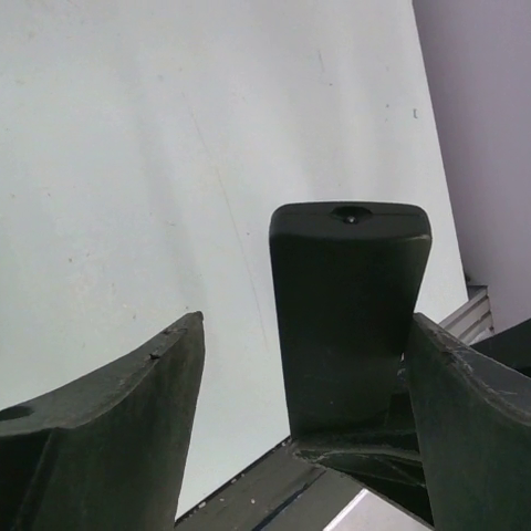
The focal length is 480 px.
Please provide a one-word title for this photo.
Gripper
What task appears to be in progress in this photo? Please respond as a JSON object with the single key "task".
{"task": "handling a dark rectangular object with a gripper"}
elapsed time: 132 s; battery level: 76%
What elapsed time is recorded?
The recorded elapsed time is 132 s.
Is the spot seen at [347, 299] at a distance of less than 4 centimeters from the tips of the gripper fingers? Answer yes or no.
Yes.
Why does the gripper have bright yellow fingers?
The gripper's fingers are not bright yellow; they are dark, close to black.
